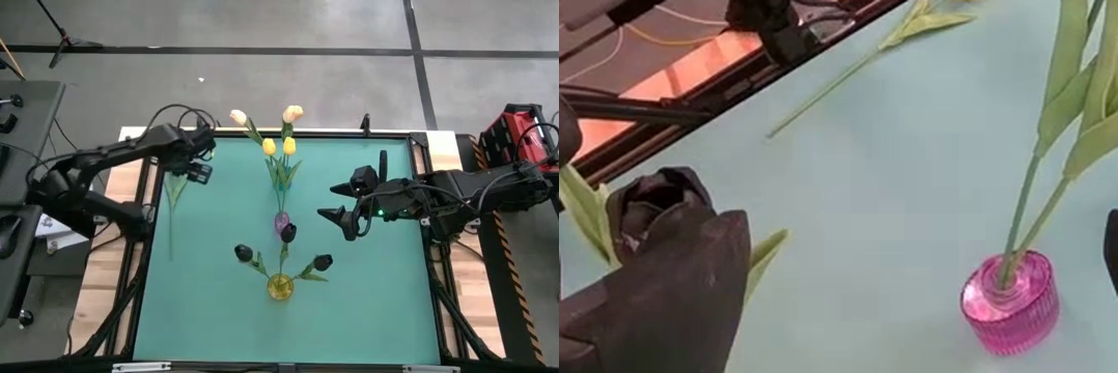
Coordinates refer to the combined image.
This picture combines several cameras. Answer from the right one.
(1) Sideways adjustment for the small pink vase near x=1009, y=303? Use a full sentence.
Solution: The left/right gap between the gripper fingers and the small pink vase near x=1009, y=303 measures 0.068 meters right.
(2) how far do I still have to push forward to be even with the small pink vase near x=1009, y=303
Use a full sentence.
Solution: Along where the gripper points, the separation between its tips and the small pink vase near x=1009, y=303 is 0.200 meters.
